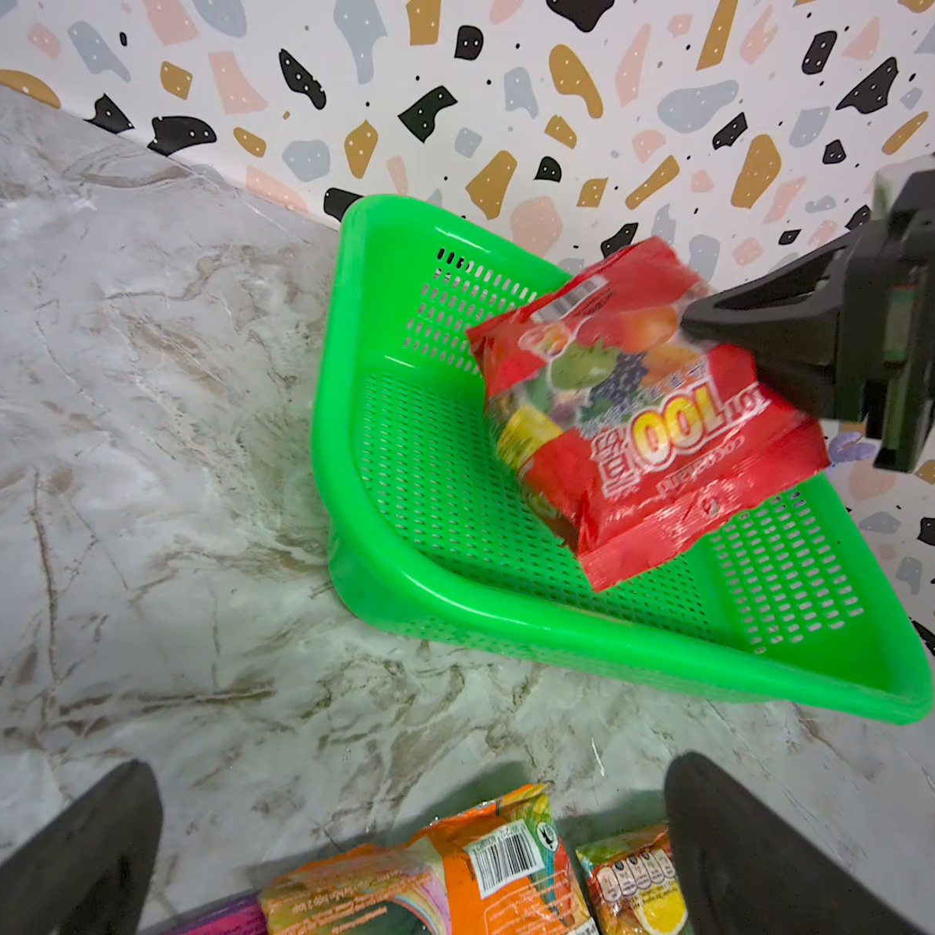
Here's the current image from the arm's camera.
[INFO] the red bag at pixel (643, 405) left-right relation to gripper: Right
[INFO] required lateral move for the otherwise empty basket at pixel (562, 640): Right
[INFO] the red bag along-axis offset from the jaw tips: 0.167 metres
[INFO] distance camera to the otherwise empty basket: 0.187 metres
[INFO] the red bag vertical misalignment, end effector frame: Up by 0.011 metres
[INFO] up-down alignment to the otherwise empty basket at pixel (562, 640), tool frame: Down by 0.042 metres
